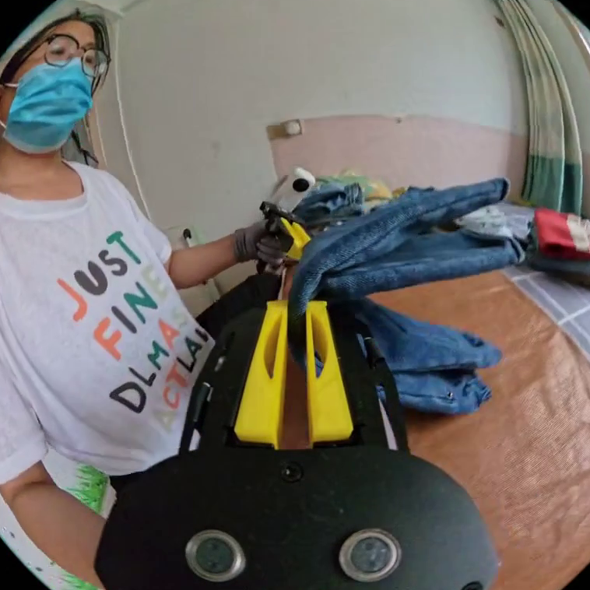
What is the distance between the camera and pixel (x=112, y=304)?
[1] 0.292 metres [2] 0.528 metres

1

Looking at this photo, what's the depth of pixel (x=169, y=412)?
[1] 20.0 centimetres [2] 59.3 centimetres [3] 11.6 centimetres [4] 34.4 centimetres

4

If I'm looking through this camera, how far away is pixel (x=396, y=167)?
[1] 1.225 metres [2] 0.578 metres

1

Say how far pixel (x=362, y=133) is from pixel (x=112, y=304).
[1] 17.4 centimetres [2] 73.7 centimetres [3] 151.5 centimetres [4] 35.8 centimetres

3

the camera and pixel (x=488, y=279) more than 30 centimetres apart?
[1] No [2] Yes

2

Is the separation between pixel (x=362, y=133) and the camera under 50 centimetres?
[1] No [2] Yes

1

